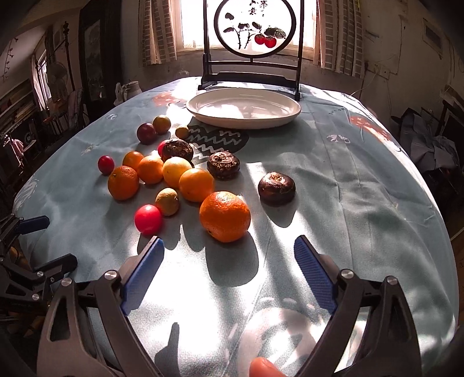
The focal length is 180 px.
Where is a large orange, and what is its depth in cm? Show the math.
Pixel: (224, 215)
Opposite edges: (206, 197), (243, 234)
Size in pixels = sqrt((243 - 206)**2 + (234 - 197)**2) = 52 px
Actual size ~ 4.4 cm
Distance = focal length * actual size / size in pixels = 180 * 4.4 / 52 = 15.2 cm
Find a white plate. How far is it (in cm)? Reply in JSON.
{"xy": [228, 108], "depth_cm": 40.2}
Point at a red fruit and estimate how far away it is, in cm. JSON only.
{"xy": [105, 161], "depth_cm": 23.1}
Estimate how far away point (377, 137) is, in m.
0.310
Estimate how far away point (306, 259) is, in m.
0.092
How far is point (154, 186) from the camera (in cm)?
21.8
